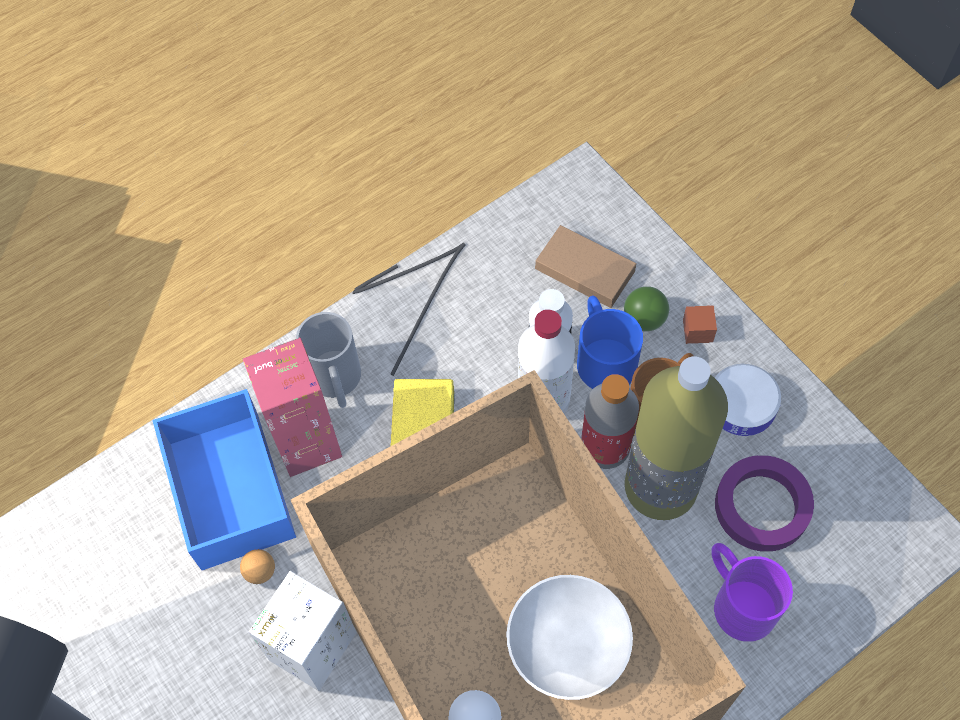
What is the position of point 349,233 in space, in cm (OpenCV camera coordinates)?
(-26.9, -26.1, 259.5)

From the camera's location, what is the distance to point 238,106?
274.9 cm

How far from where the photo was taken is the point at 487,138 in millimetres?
2695

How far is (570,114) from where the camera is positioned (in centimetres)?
271.9

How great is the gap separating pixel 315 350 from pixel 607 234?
41.5 centimetres

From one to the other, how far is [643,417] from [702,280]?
38.5cm

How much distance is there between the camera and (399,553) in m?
1.469

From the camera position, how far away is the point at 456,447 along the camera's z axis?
4.651 ft

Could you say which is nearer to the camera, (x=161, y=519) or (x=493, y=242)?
(x=161, y=519)

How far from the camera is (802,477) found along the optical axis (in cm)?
147.7

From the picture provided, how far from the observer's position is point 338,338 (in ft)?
5.109

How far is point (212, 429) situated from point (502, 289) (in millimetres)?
408

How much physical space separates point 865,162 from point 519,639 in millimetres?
1630

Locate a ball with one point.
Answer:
[257, 566]

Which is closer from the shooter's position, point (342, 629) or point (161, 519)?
point (342, 629)

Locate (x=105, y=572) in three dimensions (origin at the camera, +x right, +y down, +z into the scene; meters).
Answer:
(-0.438, 0.249, 1.470)

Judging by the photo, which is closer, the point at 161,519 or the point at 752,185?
the point at 161,519

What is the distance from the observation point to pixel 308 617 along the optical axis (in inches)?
51.59
